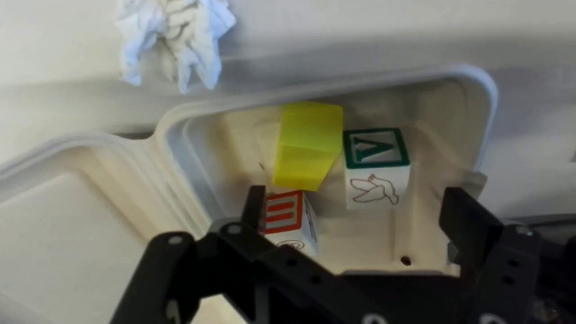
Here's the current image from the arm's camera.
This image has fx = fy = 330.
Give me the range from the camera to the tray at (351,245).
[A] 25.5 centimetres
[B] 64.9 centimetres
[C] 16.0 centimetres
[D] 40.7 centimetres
[A]
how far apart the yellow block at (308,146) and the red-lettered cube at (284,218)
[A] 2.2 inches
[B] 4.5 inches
[A]
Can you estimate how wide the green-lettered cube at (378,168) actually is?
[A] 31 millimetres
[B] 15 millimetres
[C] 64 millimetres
[A]
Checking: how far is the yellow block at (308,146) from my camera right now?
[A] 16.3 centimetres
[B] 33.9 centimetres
[A]
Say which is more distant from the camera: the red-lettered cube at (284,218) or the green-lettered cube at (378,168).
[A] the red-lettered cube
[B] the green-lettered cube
[A]
